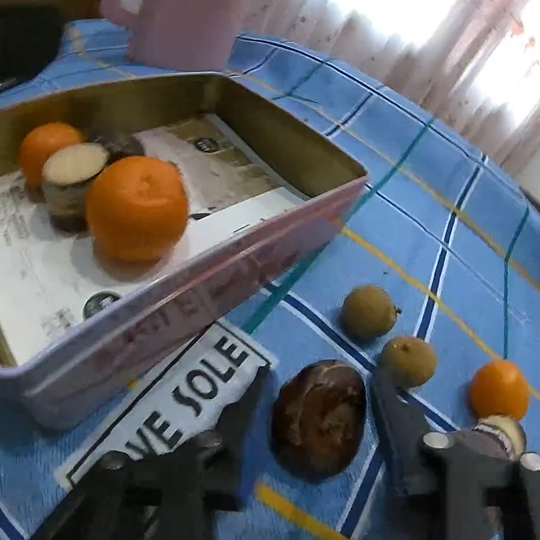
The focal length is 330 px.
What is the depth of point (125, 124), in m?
0.172
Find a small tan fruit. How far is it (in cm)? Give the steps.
Pixel: (370, 311)
Edges: (344, 329), (390, 297)
Span in pixels = √((390 - 344)² + (329 - 297)²) = 56 px
Real span ≈ 2.7 cm
Depth = focal length · real span / span in pixels = 330 · 2.7 / 56 = 15.9 cm
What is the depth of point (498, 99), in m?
1.418
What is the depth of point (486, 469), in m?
0.067
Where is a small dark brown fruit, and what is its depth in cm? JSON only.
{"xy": [319, 410], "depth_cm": 10.2}
